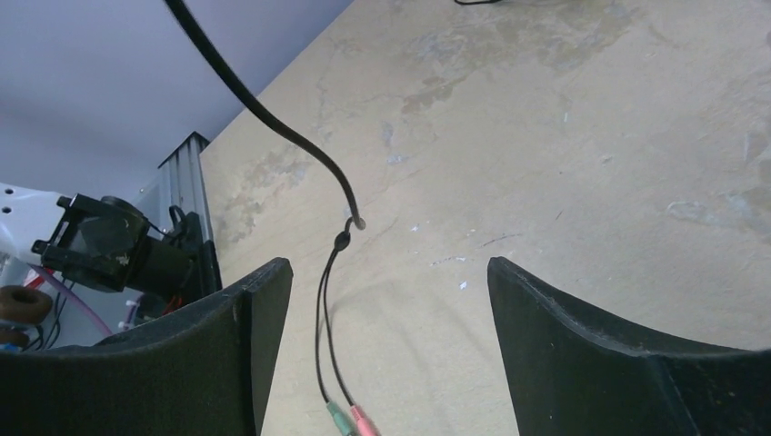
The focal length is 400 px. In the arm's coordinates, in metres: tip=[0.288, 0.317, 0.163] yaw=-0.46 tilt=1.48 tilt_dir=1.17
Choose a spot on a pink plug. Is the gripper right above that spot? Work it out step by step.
Pink plug: at (357, 412)
Where the gripper would land: (512, 353)
Offset right in the image ≈ -0.124 m
Offset up in the image ≈ -0.028 m
Image right, in the arm's axes = (cos(yaw), sin(yaw)) = (cos(-0.46), sin(-0.46)) = (0.896, -0.444)
Image up, in the arm's axes = (-sin(yaw), cos(yaw)) = (0.444, 0.896)
Move = offset right · image right + offset up · image up = -0.124 · (0.896, -0.444) + (-0.028) · (0.444, 0.896) = (-0.124, 0.030) m
Target = tip + move = (0.288, 0.317) + (-0.124, 0.030) = (0.164, 0.347) m
Length of the move = √((-0.124)² + 0.030²) = 0.128 m
Lined up (within 0.02 m)? 0.128 ≥ 0.02, so no
